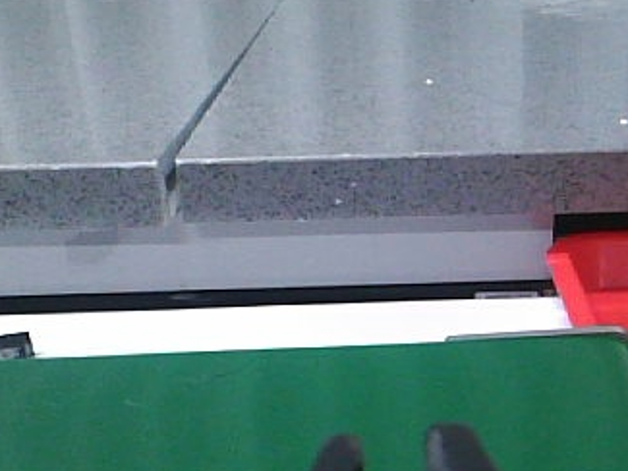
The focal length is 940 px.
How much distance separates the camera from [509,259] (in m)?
0.548

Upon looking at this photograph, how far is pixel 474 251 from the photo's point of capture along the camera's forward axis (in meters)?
0.548

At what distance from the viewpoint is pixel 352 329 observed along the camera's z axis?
53.0 centimetres

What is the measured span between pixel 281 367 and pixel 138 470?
0.072 m

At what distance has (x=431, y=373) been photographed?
35.7 cm

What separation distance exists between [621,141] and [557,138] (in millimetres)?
35

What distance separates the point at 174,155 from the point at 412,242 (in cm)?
14.6

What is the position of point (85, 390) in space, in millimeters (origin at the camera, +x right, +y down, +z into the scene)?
(-85, 58, 365)

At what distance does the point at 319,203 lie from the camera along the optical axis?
0.528 metres

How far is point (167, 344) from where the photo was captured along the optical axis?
52.6 centimetres

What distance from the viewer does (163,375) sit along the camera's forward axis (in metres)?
0.371

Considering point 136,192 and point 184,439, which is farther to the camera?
point 136,192

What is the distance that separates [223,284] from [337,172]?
0.355 ft

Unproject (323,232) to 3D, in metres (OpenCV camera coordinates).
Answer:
(0.006, -0.002, 0.552)

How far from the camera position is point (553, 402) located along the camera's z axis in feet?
1.093

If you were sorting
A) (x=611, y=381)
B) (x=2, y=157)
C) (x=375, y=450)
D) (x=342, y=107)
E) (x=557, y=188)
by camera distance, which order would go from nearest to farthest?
(x=375, y=450) → (x=611, y=381) → (x=557, y=188) → (x=2, y=157) → (x=342, y=107)

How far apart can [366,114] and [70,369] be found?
27.3cm

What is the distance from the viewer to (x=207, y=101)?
640 millimetres

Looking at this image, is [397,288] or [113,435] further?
[397,288]

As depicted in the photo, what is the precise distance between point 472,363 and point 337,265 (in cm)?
20.9

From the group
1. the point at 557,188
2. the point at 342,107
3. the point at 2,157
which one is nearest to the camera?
the point at 557,188

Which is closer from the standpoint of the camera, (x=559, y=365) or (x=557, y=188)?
(x=559, y=365)

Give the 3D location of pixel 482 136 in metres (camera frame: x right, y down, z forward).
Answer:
(0.096, -0.057, 0.533)
